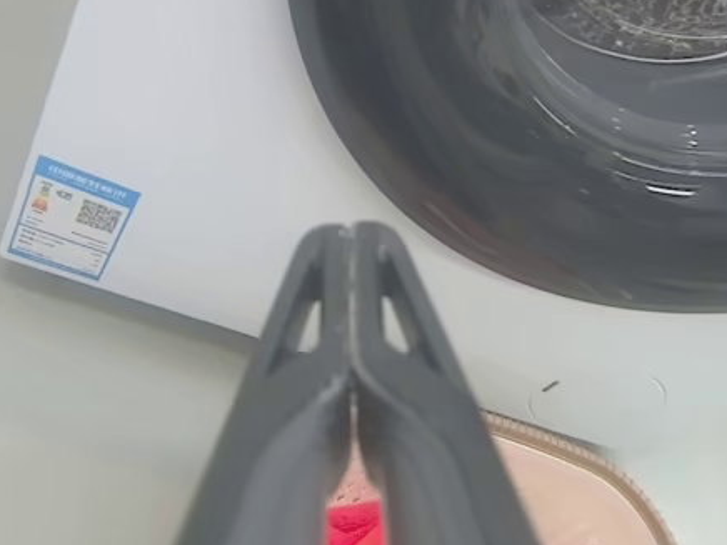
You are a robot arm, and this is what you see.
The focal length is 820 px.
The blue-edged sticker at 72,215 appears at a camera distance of 554 mm.
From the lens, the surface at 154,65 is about 455 mm away.
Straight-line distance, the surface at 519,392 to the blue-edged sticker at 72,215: 384 mm.
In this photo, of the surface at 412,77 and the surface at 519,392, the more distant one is the surface at 519,392.
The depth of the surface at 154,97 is 473 mm.
